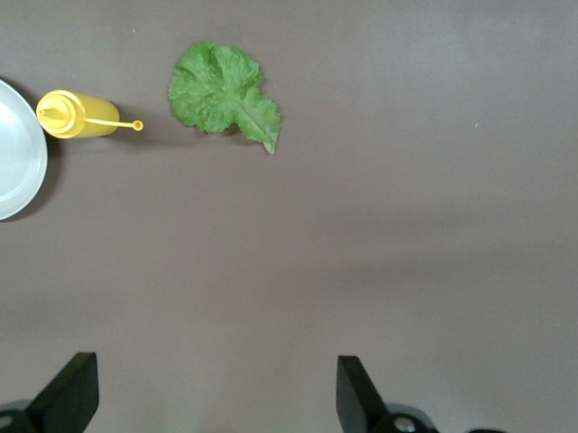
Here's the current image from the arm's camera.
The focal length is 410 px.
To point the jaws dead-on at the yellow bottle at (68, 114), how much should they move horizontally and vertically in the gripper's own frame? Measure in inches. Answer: You'd move 6 in left and 5 in up.
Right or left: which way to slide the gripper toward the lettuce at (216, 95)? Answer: The lettuce at (216, 95)? left.
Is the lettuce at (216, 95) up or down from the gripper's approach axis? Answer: Shift up.
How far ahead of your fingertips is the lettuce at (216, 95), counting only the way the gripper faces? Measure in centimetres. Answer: Something like 39 cm.
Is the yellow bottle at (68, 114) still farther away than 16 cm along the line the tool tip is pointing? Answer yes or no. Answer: yes
